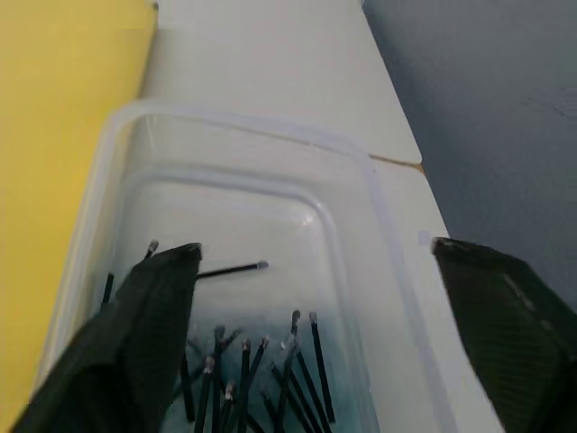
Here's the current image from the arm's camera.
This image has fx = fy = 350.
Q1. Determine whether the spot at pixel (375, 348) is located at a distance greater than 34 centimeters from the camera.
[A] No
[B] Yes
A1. [A]

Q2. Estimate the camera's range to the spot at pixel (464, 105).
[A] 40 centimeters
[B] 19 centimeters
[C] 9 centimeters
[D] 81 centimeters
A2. [A]

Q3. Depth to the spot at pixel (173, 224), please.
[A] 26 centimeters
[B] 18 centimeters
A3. [B]

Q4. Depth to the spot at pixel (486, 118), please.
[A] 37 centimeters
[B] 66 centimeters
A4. [A]

